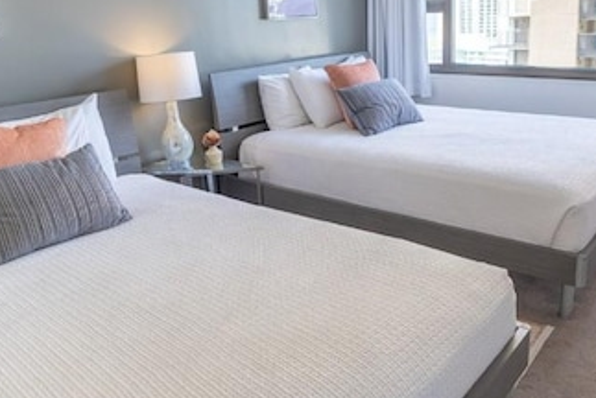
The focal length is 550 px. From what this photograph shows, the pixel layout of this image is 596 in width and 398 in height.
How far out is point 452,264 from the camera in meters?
1.65

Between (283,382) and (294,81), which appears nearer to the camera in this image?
(283,382)

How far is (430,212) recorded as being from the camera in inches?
103

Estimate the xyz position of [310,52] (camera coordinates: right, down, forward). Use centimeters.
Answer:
(11, -114, 413)

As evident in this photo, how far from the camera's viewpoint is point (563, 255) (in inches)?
87.0

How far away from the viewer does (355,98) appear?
3.29 m

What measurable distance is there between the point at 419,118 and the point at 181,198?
1738 mm

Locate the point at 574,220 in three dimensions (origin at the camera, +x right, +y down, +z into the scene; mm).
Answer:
(1130, 81, 2185)

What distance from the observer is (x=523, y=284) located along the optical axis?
267cm

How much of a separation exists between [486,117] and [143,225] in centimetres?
230

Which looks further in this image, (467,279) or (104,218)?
(104,218)

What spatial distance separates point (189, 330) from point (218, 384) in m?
0.24

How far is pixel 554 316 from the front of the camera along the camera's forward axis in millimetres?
2389

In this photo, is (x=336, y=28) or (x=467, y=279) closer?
(x=467, y=279)

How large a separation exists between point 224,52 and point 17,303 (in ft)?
7.55

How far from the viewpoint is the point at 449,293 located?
1.49 m

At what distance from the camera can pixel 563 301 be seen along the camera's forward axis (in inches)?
91.2

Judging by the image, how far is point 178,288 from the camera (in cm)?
161

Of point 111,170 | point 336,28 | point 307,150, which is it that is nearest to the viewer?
point 111,170

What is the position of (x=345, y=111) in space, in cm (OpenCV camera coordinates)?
(30, -55, 334)

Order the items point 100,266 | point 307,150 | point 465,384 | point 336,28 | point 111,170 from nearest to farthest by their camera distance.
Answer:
1. point 465,384
2. point 100,266
3. point 111,170
4. point 307,150
5. point 336,28

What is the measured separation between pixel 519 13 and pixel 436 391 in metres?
3.75

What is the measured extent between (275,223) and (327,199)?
100 centimetres
